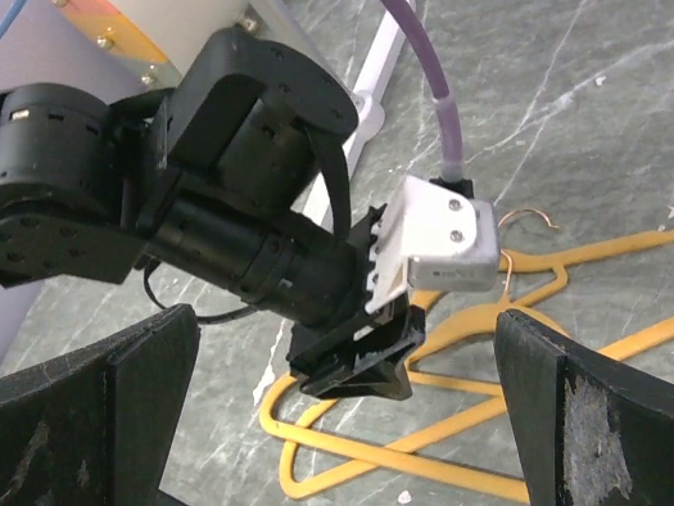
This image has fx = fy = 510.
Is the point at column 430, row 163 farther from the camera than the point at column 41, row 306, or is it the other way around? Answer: The point at column 41, row 306.
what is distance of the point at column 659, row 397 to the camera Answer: 3.0 inches.
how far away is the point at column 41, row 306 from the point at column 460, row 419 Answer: 26.6 inches.
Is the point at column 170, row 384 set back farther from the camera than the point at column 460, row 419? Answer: No.
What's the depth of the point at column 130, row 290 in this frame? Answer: 26.5 inches.
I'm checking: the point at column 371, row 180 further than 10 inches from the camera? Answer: Yes.
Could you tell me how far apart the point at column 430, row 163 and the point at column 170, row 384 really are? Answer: 16.0 inches.
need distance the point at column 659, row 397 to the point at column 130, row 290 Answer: 26.7 inches.
